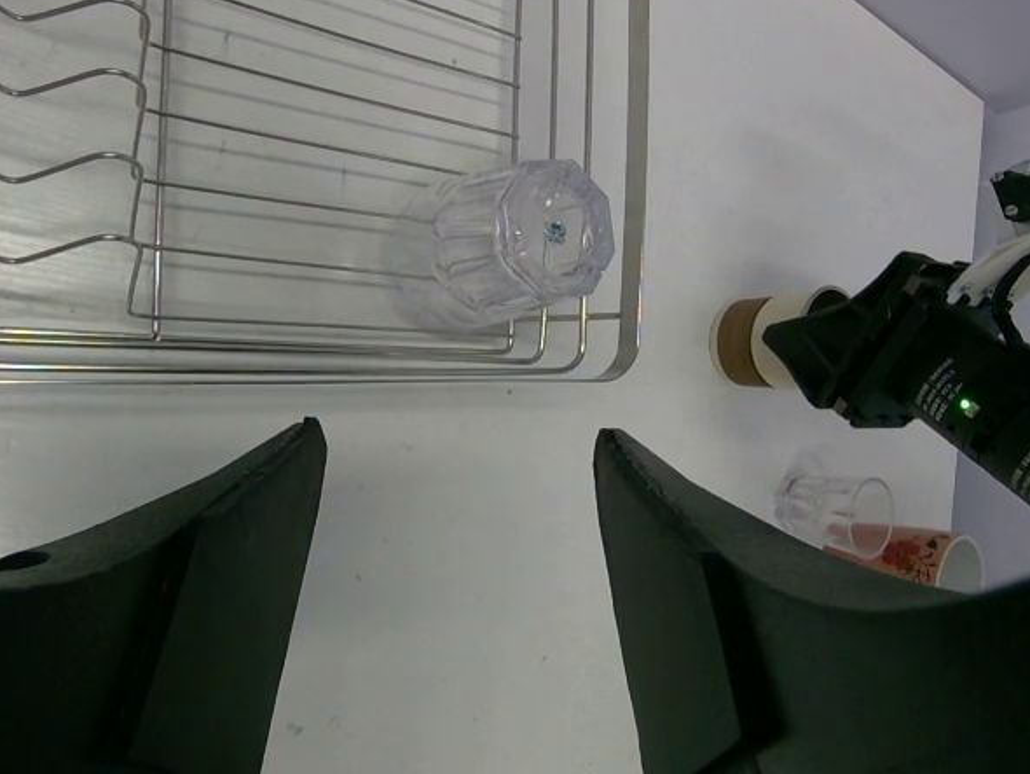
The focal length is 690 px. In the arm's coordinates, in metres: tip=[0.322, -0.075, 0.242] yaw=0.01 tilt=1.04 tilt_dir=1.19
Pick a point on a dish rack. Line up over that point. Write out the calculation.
Dish rack: at (185, 128)
Spot straight below the gripper: (226, 409)
Gap right in the image ≈ -0.024 m
Gap up in the image ≈ 0.138 m
Image right, in the arm's axes = (cos(yaw), sin(yaw)) = (cos(0.01), sin(0.01)) = (1.000, 0.010)
Image up, in the arm's axes = (-sin(yaw), cos(yaw)) = (-0.010, 1.000)
Move = gap right · image right + gap up · image up = -0.024 · (1.000, 0.010) + 0.138 · (-0.010, 1.000) = (-0.025, 0.138) m
Target = tip + move = (0.322, -0.075) + (-0.025, 0.138) = (0.297, 0.063) m
Distance to move = √((-0.025)² + 0.138²) = 0.140 m
Lined up before moving (within 0.02 m)? 0.140 ≥ 0.02, so no
